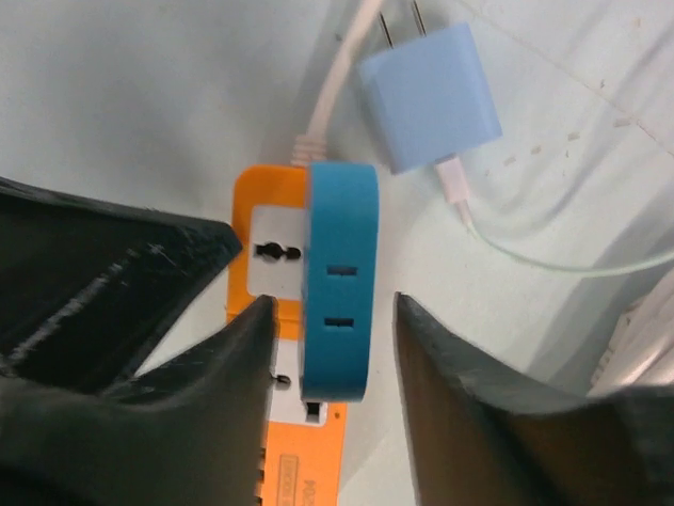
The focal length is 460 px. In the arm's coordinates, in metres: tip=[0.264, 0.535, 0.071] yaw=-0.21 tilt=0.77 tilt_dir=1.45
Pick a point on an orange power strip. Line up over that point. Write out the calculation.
Orange power strip: at (303, 455)
Spot straight below the gripper: (334, 304)
Offset right in the image ≈ -0.015 m
Offset up in the image ≈ -0.065 m
Image right, in the arm's axes = (cos(yaw), sin(yaw)) = (cos(-0.21), sin(-0.21)) = (0.978, -0.208)
Image up, in the arm's axes = (-sin(yaw), cos(yaw)) = (0.208, 0.978)
Move = offset right * image right + offset up * image up = -0.015 * (0.978, -0.208) + (-0.065) * (0.208, 0.978) = (-0.028, -0.060) m
Goal = tip + move = (0.264, 0.535) + (-0.028, -0.060) = (0.236, 0.475) m
Length of the move = sqrt((-0.028)^2 + (-0.060)^2) = 0.066 m
Lined up before moving (within 0.02 m)? 0.066 >= 0.02, so no
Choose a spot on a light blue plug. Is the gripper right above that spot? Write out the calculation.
Light blue plug: at (421, 78)
Spot straight below the gripper: (334, 304)
Offset right in the image ≈ 0.029 m
Offset up in the image ≈ 0.076 m
Image right, in the arm's axes = (cos(yaw), sin(yaw)) = (cos(-0.21), sin(-0.21)) = (0.978, -0.208)
Image up, in the arm's axes = (-sin(yaw), cos(yaw)) = (0.208, 0.978)
Move = offset right * image right + offset up * image up = 0.029 * (0.978, -0.208) + 0.076 * (0.208, 0.978) = (0.044, 0.068) m
Goal = tip + move = (0.264, 0.535) + (0.044, 0.068) = (0.308, 0.603) m
Length of the move = sqrt(0.044^2 + 0.068^2) = 0.081 m
Lined up (within 0.02 m)? 0.081 >= 0.02, so no
